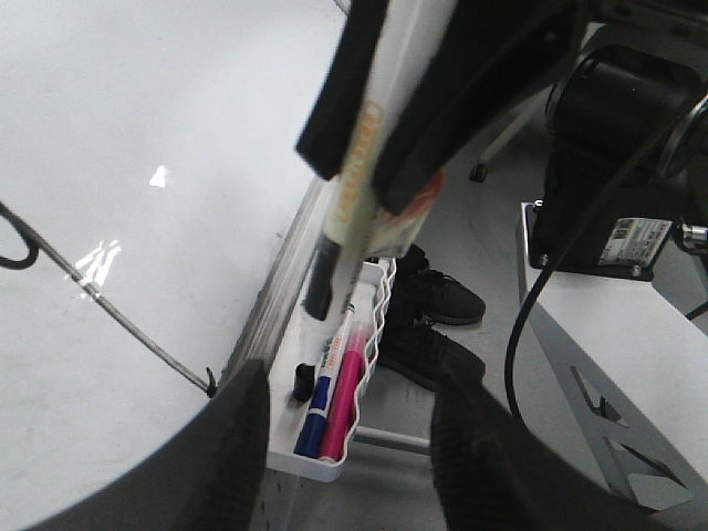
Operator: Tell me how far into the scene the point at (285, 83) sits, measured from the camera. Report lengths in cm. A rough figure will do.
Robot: 38 cm.
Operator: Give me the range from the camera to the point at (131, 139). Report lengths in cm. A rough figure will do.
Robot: 26 cm.
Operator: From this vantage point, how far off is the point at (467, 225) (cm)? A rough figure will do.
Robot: 167 cm.
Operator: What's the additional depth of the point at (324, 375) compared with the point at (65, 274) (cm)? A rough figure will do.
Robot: 23 cm.
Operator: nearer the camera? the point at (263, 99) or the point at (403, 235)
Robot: The point at (403, 235).
